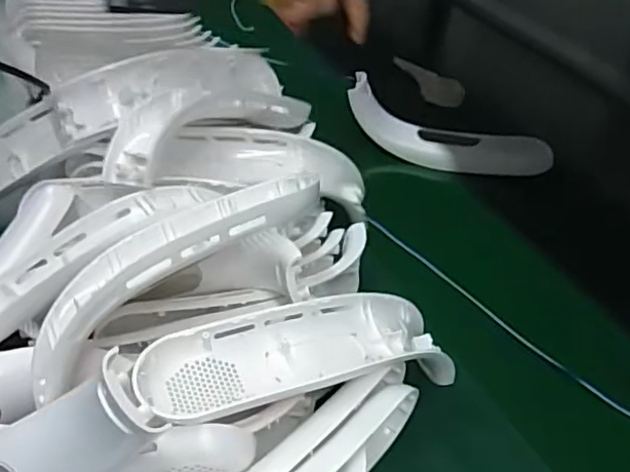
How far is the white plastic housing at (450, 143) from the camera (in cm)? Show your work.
Opposite edges: (347, 95), (549, 170)
Physical span: about 20.2 cm
Apparent span = sqrt((549 - 347)^2 + (170 - 95)^2) = 215 px
Focal length: about 630 px
Distance from the camera = focal length * physical span / apparent span = 630 * 20.2 / 215 = 59.2 cm
